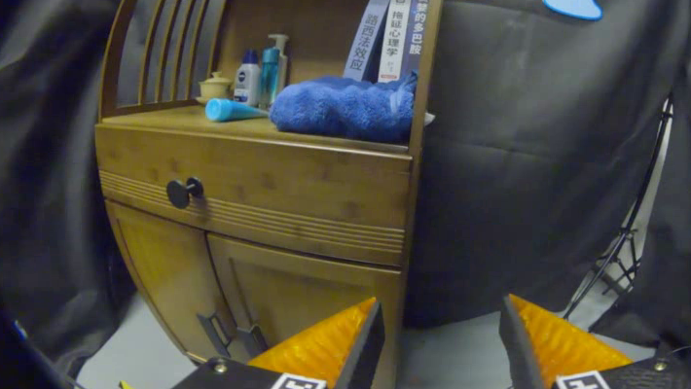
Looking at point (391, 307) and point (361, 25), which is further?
point (361, 25)

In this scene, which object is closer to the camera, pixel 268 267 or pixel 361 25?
pixel 268 267

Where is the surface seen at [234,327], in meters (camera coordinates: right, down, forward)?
(-0.218, 0.264, 0.502)

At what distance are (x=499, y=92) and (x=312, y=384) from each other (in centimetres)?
72.8

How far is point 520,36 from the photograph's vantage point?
0.559m

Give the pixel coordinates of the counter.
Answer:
(147, 120)

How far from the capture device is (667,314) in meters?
0.503

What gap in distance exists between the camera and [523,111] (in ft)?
2.025

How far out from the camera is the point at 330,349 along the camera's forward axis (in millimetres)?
103

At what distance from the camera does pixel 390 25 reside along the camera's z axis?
1.478ft

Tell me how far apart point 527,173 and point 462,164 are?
6.57 inches

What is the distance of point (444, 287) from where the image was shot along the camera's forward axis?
83.8cm

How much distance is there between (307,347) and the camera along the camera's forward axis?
0.342 ft

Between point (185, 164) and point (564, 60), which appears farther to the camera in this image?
point (564, 60)

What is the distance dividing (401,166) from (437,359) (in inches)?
28.02

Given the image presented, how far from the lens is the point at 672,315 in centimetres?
48.4

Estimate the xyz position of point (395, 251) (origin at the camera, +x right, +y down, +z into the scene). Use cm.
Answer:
(5.5, 7.4, 35.5)

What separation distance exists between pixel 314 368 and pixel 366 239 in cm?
27.1
